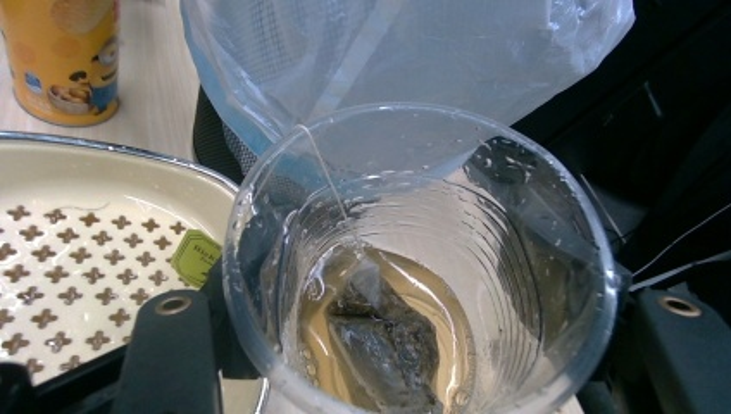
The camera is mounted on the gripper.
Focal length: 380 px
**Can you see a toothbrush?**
no

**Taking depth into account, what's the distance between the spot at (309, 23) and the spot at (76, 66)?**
Around 19.8 centimeters.

